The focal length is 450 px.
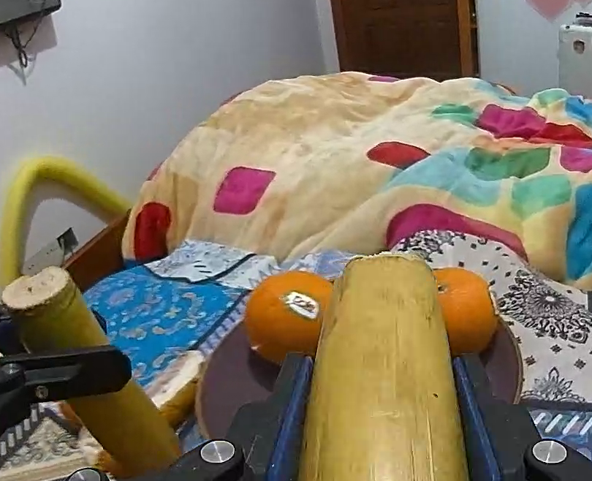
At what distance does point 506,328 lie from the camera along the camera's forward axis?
25.3cm

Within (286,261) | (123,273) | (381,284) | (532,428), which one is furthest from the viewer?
(286,261)

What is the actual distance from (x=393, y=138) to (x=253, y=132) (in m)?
0.24

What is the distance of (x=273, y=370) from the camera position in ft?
0.95

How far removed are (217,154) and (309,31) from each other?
7.064 ft

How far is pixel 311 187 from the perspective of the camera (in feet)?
1.98

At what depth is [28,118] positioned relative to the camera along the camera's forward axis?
117.6cm

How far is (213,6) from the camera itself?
1.83 metres

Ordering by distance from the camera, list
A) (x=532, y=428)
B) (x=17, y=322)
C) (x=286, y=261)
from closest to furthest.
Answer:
(x=532, y=428)
(x=17, y=322)
(x=286, y=261)

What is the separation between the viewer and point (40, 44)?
3.796 feet

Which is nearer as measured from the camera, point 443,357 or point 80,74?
point 443,357

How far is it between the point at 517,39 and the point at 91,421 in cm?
204.8

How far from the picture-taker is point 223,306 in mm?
383

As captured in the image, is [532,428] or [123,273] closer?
[532,428]

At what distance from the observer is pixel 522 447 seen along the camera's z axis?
72mm

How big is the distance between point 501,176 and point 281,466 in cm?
57.4

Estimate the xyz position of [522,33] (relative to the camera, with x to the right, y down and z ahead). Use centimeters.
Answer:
(93.8, -91.6, 163.3)

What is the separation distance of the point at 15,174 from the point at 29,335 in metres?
1.28

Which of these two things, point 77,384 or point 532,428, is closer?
point 532,428

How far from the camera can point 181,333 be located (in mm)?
361

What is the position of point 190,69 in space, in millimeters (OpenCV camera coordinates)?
(-466, -715, 1783)

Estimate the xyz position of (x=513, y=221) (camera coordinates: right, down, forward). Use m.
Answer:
(0.240, -0.022, 0.462)

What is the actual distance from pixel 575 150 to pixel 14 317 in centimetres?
71.0
